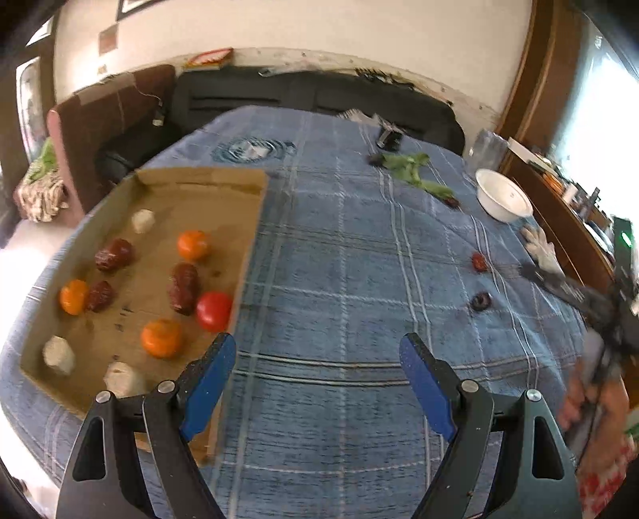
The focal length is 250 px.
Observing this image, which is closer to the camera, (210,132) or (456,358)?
(456,358)

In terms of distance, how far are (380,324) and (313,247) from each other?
0.107 metres

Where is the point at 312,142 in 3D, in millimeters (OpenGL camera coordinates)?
(-13, 259, -458)

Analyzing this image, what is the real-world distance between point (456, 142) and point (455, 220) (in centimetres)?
116.2

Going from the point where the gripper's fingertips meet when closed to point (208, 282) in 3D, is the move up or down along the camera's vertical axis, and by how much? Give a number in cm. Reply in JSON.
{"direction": "up", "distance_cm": 2.2}

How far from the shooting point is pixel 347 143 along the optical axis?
0.486 metres

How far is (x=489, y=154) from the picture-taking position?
43.6 cm

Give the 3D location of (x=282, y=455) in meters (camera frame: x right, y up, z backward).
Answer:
(-0.024, -0.125, -0.128)

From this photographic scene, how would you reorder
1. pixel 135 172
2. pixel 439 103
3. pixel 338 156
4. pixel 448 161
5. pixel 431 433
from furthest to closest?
pixel 439 103 > pixel 448 161 > pixel 338 156 > pixel 135 172 > pixel 431 433

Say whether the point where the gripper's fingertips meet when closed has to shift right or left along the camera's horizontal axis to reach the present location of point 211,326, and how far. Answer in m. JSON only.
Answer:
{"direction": "left", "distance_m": 0.078}

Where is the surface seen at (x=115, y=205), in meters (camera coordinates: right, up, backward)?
(-0.258, 0.081, -0.225)

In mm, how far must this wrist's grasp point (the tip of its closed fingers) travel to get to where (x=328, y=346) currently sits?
67

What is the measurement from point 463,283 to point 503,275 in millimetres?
97

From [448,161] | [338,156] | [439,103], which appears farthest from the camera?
[439,103]

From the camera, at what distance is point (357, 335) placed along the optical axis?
0.201 m

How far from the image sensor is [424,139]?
1137 millimetres

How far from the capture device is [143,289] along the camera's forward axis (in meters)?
0.185

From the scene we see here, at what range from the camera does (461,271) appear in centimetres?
27.7

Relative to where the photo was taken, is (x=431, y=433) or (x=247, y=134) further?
(x=247, y=134)

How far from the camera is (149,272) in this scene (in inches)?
7.80

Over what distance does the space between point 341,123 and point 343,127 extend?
3.1 cm

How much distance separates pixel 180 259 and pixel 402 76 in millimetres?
1569

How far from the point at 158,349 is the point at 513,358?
341 millimetres

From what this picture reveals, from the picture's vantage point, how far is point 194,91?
1.072 metres

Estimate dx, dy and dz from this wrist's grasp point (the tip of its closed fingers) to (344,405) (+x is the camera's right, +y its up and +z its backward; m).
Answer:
(0.019, -0.065, -0.029)

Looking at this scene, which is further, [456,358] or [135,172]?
[135,172]

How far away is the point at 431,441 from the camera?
0.143 m
